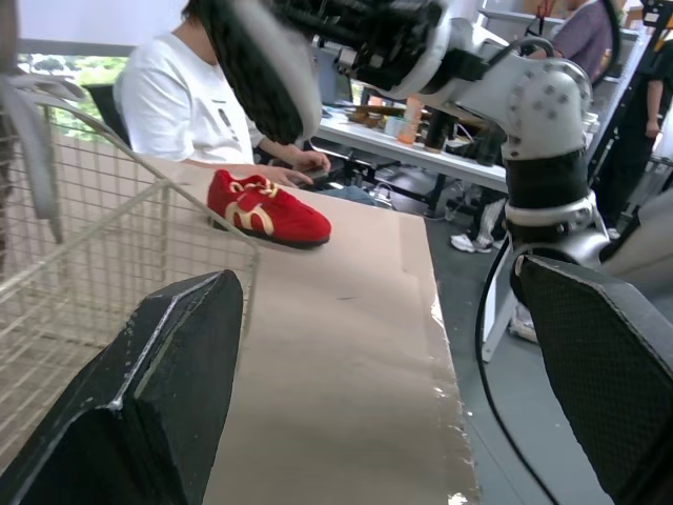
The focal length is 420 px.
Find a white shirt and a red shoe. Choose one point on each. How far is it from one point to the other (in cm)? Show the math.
White shirt: at (181, 110), depth: about 89.6 cm
Red shoe: at (253, 204), depth: about 51.2 cm
Difference in the image plane: about 34.5 cm
Depth difference = 89.6 - 51.2 = 38.4 cm
Total distance = sqrt(difference in the image plane^2 + depth difference^2) = sqrt(34.5^2 + 38.4^2) = 51.6 cm
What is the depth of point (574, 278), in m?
0.080
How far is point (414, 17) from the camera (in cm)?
22.6
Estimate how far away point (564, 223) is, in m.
0.304
